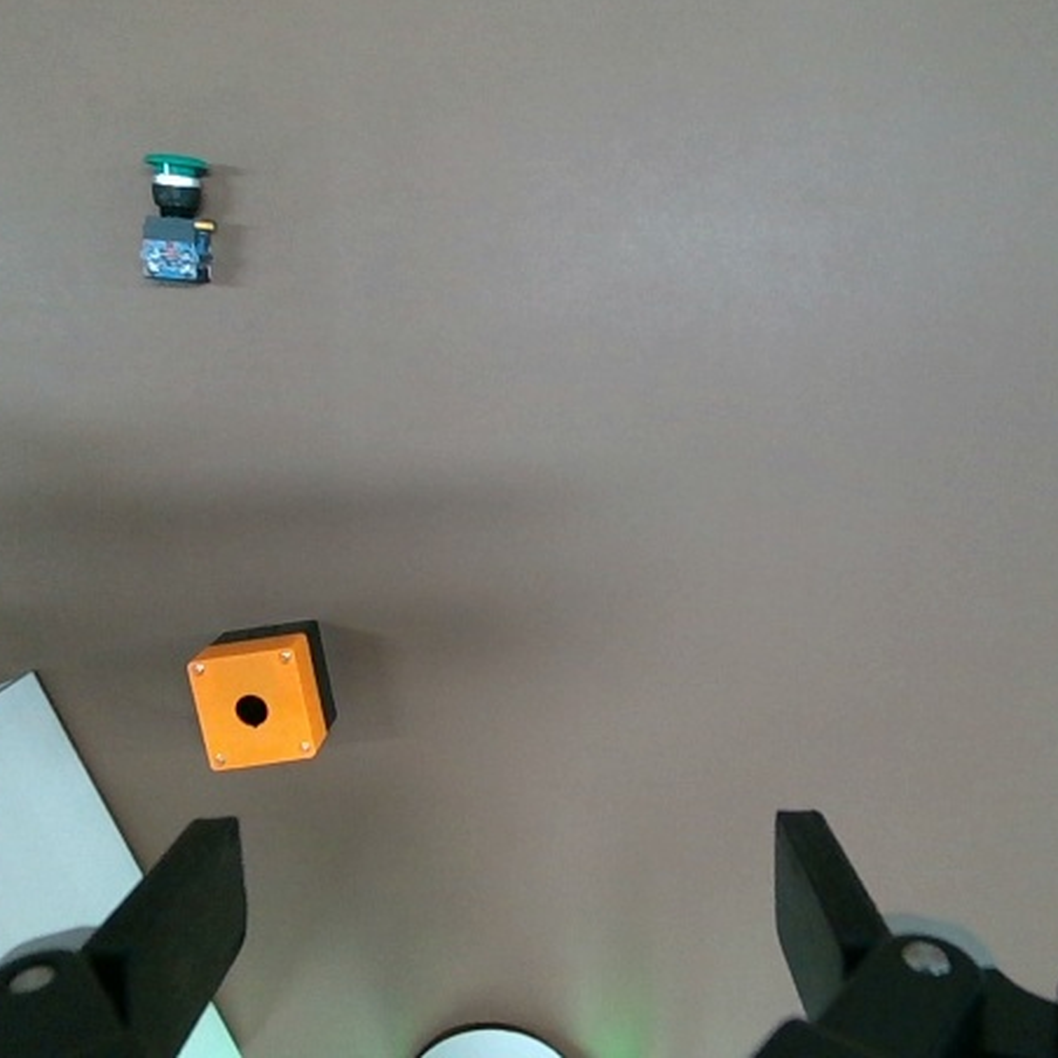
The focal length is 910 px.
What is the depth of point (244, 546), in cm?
64.5
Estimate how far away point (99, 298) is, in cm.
61.4
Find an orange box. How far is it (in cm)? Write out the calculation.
Location: (260, 684)
Endpoints: (196, 709), (327, 684)
Apparent span = √((327 - 196)² + (709 - 684)²) = 133 px
Real span ≈ 8.6 cm
Depth = focal length · real span / apparent span = 910 · 8.6 / 133 = 58.8 cm
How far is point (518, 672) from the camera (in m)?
0.663
